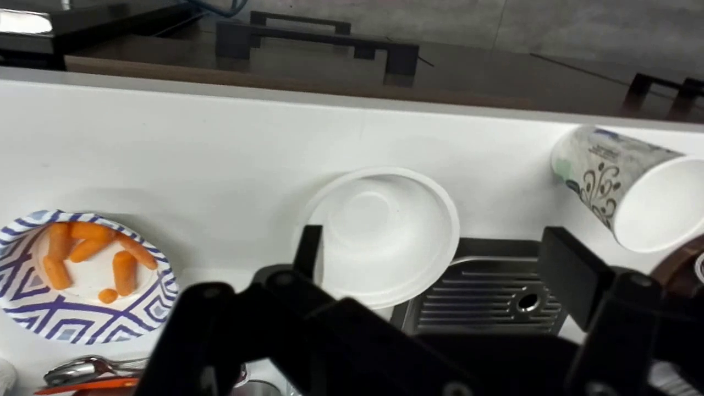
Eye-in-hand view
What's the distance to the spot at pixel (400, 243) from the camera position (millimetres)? It's 429 millimetres away.
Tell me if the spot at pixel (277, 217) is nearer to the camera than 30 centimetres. No.
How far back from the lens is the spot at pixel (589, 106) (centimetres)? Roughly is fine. It's roughly 51 centimetres from the lens.
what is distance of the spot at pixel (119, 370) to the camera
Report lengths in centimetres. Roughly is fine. Estimated at 45 centimetres.
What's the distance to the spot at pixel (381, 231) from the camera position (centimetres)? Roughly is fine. Around 42 centimetres.
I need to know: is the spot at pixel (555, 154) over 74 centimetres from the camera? No.
